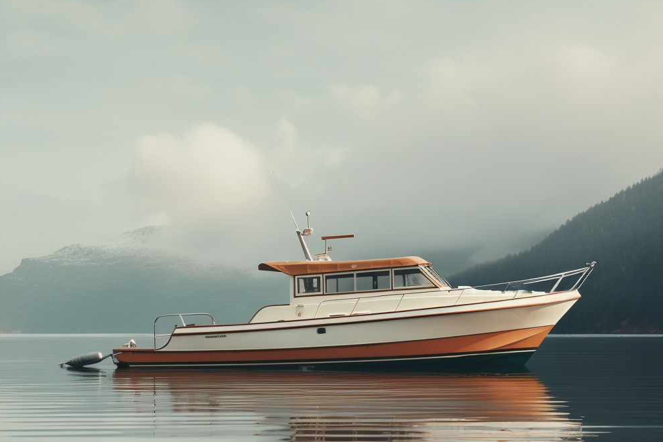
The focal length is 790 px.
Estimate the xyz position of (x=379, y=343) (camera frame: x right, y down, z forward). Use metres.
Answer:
(1.90, 4.79, 30.84)

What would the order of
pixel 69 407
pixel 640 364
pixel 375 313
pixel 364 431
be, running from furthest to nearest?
pixel 640 364 → pixel 375 313 → pixel 69 407 → pixel 364 431

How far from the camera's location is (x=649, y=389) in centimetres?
2396

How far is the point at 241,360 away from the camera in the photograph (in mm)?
32961

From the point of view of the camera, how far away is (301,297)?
1297 inches

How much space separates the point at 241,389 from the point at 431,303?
954 centimetres

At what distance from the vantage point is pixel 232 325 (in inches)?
1328

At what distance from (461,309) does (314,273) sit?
6409 millimetres

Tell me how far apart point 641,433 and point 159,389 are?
1609 cm

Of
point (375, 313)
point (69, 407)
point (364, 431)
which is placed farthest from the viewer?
point (375, 313)

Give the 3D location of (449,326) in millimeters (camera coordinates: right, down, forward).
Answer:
(4575, 4102, 30435)

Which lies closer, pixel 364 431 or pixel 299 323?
pixel 364 431

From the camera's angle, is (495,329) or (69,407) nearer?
(69,407)

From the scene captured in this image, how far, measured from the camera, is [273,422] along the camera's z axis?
16.3 m

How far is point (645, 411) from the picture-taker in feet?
58.7

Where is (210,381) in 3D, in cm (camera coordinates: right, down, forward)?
(-426, 568, 2818)

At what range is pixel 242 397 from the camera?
21848 mm

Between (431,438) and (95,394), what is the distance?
13.7 metres

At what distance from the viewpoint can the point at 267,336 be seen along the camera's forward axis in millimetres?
32276

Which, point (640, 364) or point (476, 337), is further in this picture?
point (640, 364)

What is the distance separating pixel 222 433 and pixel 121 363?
74.0ft

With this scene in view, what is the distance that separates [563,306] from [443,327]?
5419 mm

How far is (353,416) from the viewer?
16.8 meters
